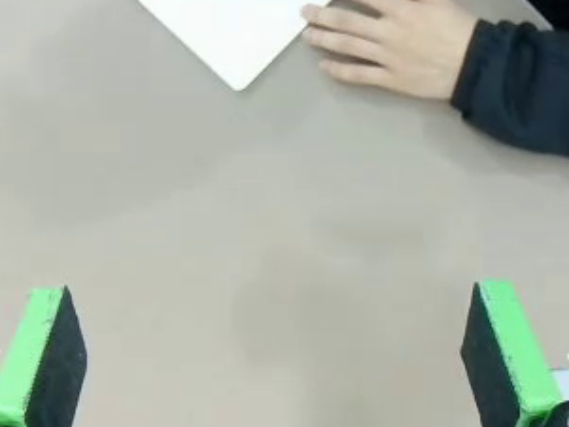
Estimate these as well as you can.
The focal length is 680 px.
is the spot at (72,265) closer than 200 mm to the camera
Reply YES or NO. NO
Tell me the distance from the viewpoint to the spot at (86,153). In mm, please. Just the number. 577
Is distance camera to the spot at (511,276) smaller than 780 mm? Reply YES or NO. YES
How far into the scene is the spot at (91,329), counting from the camera? In mm, please. Just the number. 556
The spot at (48,59) is how far from the camera? In mm, please. Just the number. 595
Report the depth value at the spot at (159,178). In mm, please. Just the number. 566
Quick check: how far is the spot at (511,276) from the spot at (159,178)? In mm, please. Just the number. 296
